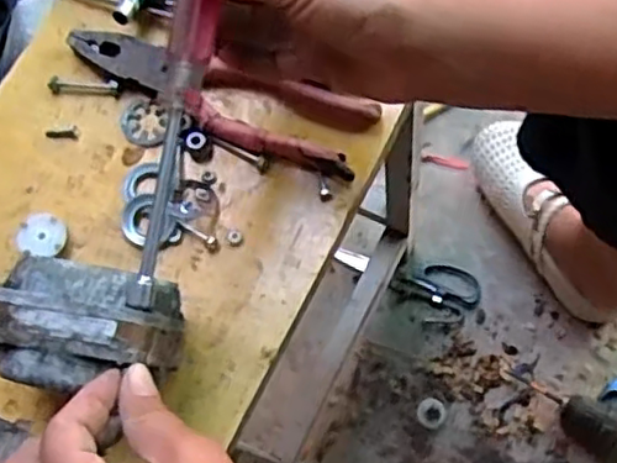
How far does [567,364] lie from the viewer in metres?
0.82

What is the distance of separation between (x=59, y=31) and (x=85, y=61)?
0.03 meters

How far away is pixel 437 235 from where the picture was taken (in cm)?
90.0

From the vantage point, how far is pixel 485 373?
83.2 centimetres

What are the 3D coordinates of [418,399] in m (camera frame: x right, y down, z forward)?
(0.120, 0.183, 0.835)

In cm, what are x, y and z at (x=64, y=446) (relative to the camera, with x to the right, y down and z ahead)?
(-9.8, 8.7, 31.9)

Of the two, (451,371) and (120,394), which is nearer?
(120,394)

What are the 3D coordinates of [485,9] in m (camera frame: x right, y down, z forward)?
(0.080, -0.100, 0.353)

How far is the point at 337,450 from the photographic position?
84.8cm

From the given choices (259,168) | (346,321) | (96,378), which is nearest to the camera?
(96,378)

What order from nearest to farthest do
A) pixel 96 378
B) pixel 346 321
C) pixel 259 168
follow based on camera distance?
pixel 96 378
pixel 259 168
pixel 346 321

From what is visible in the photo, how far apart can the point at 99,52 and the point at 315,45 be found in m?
0.18

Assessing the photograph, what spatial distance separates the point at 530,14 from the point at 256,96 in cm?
19.2

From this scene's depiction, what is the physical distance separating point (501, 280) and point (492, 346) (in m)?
0.08

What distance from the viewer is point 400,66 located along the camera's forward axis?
1.188 feet

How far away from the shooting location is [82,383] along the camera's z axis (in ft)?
1.19

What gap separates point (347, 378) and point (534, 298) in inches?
9.06

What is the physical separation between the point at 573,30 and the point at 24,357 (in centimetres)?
29.1

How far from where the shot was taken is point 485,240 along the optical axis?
2.924 ft

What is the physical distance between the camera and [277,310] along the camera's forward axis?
443 mm

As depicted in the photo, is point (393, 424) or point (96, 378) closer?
point (96, 378)

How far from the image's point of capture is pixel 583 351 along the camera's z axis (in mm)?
829

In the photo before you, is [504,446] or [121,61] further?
[504,446]
